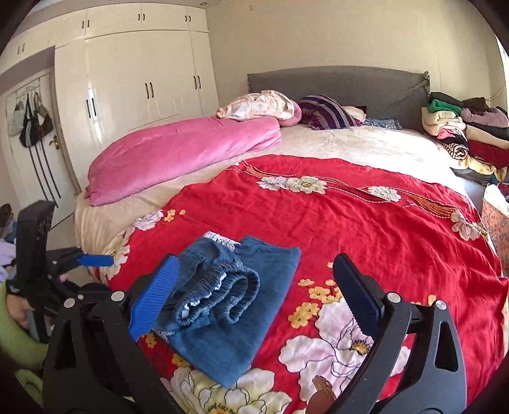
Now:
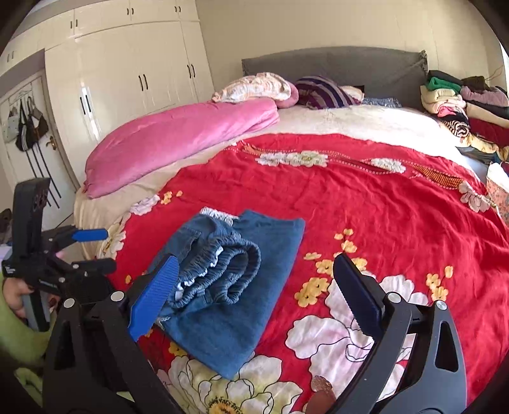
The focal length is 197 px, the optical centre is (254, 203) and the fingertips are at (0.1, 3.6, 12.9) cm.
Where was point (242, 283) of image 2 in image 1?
[242, 305]
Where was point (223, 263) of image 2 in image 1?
[226, 287]
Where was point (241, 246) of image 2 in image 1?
[242, 273]
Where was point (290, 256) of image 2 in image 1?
[286, 283]
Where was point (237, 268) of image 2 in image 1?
[238, 291]
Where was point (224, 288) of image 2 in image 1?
[226, 310]
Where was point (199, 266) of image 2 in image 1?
[205, 289]
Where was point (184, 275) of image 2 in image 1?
[191, 296]
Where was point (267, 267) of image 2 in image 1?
[265, 292]
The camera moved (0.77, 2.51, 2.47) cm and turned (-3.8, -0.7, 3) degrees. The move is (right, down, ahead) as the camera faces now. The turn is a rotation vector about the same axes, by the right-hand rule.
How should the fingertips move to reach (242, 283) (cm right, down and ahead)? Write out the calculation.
Same point in image 1: (242, 305)
Lens distortion: too large to triangulate
Depth ≈ 21.1 cm
Right of the camera ≈ -1.3 cm
Down from the camera ≈ 9.1 cm
Offset = (right, down, depth) - fingertips = (-1.3, 9.1, 21.1) - (0.1, 3.6, 12.9) = (-1.4, 5.5, 8.2) cm
Is that point where the fingertips would close? no
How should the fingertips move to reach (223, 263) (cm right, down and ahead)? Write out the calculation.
Same point in image 1: (226, 287)
Lens distortion: too large to triangulate
Depth ≈ 21.6 cm
Right of the camera ≈ -3.5 cm
Down from the camera ≈ 6.9 cm
Offset = (right, down, depth) - fingertips = (-3.5, 6.9, 21.6) - (0.1, 3.6, 12.9) = (-3.6, 3.3, 8.7) cm
Is that point where the fingertips would close? no
